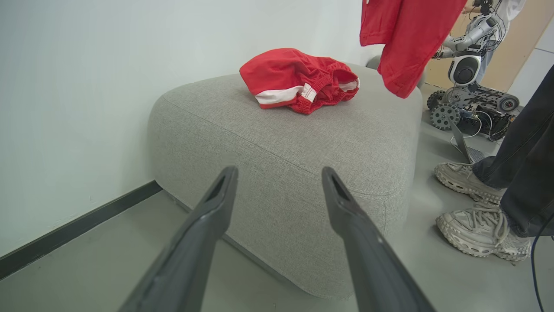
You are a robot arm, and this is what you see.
With the dark baseboard at (122, 205) as the goal, is the required motion of the red garment at (295, 79) to the left or to the right in the image? left
Would a 5.5 cm gap between the fingers be too small for the red garment at (295, 79)? Write 1 for yes and 0 for no. 1
Image-space vertical direction of the red garment at (295, 79) relative to the dark baseboard at (122, 205): up or down? up
